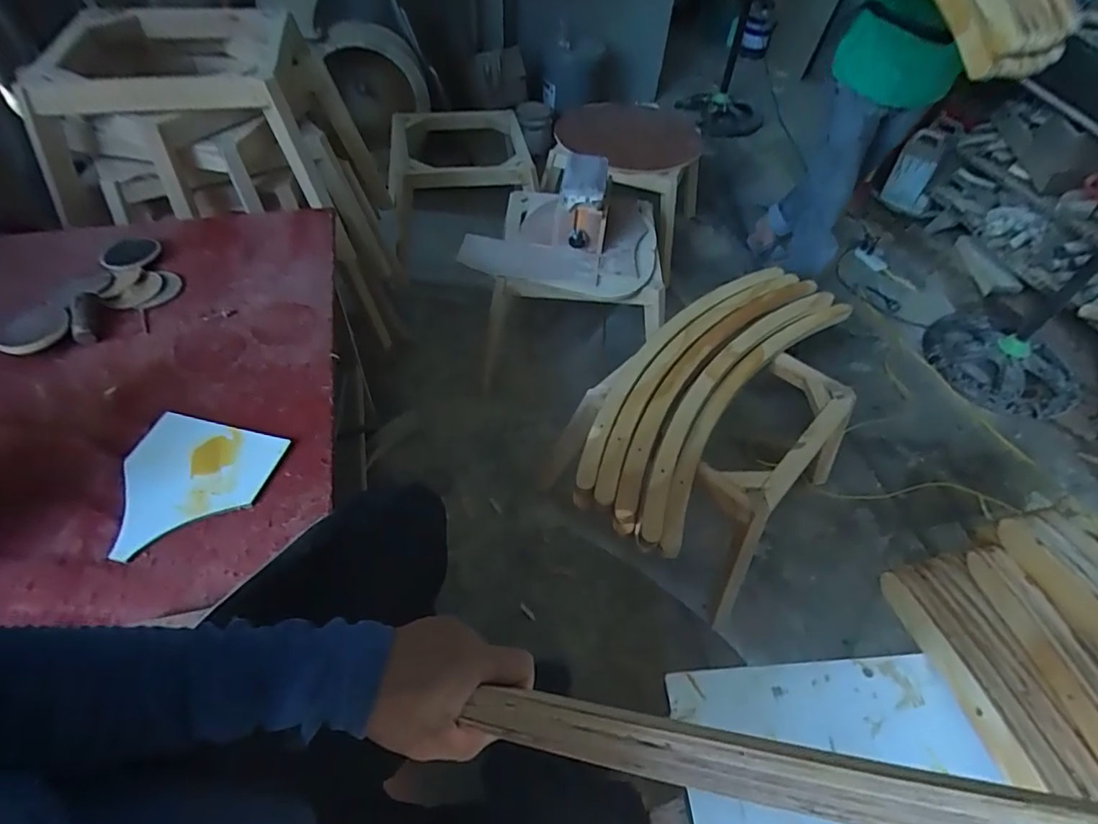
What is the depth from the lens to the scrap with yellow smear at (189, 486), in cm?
68.9
